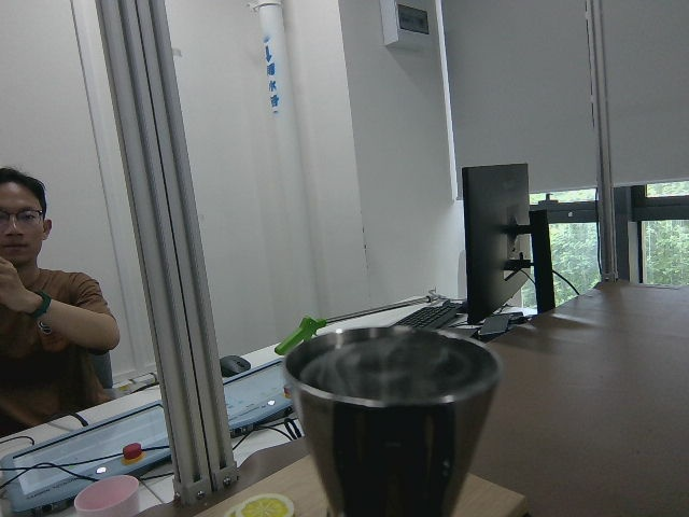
between point (385,241) and point (4,386) which is further from camera
[a] point (4,386)
[b] point (385,241)
b
Is point (339,234) nearer than 6m to the camera or not?
[a] Yes
[b] No
a
Please report the distance between the lens and point (289,137).
[a] 2.59m
[b] 4.96m
a
What's the distance from my viewpoint to point (616,337)?
[a] 4.28m
[b] 0.94m
[c] 2.01m
b
Could you estimate how far point (294,134) is from the camera?
[a] 2.61m
[b] 4.50m
a
Estimate the distance from the camera to point (361,391).
[a] 0.08m
[b] 0.13m
b
